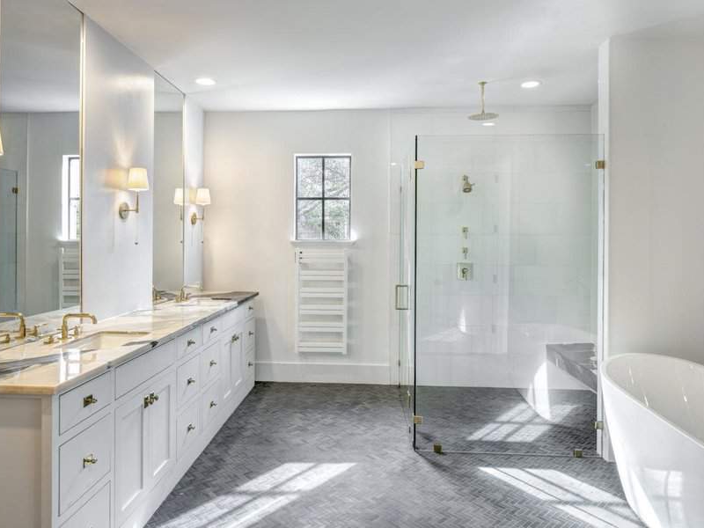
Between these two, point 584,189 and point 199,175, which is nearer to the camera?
point 584,189

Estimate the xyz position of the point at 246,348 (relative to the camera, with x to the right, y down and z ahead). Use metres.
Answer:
(-0.93, 0.75, 4.24)

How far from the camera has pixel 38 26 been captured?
2292mm

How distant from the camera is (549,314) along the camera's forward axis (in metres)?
3.21

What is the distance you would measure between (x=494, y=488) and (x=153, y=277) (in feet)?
8.82

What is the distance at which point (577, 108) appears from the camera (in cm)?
446

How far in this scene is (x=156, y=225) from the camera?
361 cm

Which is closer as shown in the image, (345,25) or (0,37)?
(0,37)

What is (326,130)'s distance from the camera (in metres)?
4.64

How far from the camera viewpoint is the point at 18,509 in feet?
5.21

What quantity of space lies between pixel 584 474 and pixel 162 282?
3164 millimetres

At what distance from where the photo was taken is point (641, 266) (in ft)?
10.1

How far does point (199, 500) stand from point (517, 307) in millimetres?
2235

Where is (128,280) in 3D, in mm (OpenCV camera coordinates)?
(-1485, 108, 3162)

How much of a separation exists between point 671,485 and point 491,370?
4.28ft

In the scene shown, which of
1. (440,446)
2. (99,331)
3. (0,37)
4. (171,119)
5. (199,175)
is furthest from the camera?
(199,175)

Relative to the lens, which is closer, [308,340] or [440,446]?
[440,446]

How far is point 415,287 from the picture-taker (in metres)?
3.26

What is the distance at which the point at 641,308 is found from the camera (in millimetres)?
3070

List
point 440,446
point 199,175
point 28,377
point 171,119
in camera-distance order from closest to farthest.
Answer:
point 28,377
point 440,446
point 171,119
point 199,175

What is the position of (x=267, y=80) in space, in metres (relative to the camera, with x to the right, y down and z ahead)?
(-0.66, -1.43, 3.75)

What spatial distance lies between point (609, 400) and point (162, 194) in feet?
10.8

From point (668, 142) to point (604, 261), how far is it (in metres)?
0.83
